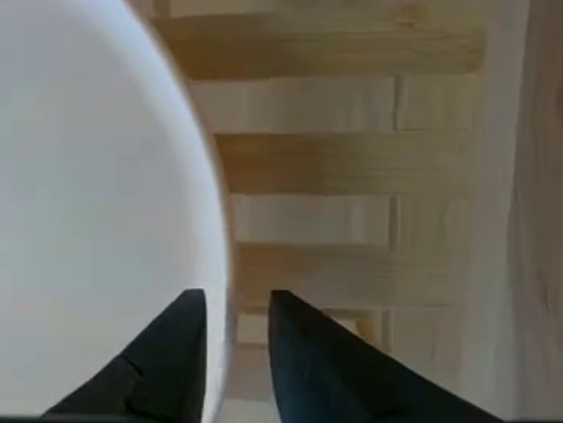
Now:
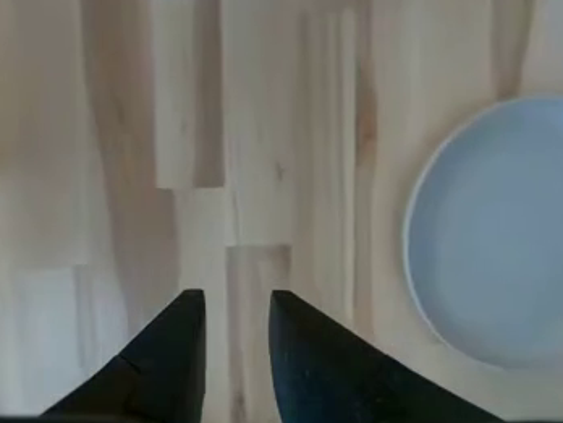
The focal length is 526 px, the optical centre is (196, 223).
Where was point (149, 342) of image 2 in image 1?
on the gripper
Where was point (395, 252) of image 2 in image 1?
out of view
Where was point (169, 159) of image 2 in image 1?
out of view
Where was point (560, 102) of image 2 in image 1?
out of view
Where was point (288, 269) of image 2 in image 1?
out of view
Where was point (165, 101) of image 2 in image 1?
out of view
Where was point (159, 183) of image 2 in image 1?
out of view
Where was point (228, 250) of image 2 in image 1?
out of view
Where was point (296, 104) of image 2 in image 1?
out of view
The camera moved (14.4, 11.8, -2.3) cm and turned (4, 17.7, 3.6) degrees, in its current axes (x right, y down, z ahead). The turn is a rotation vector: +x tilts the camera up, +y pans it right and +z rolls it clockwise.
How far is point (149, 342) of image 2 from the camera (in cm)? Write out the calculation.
Match in image 1: it moves with the camera, so can't triangulate
Depth by eye ≈ 7.9 cm
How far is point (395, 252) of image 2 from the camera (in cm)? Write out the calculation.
Match in image 1: out of view, so can't triangulate
Depth by eye ≈ 36.2 cm
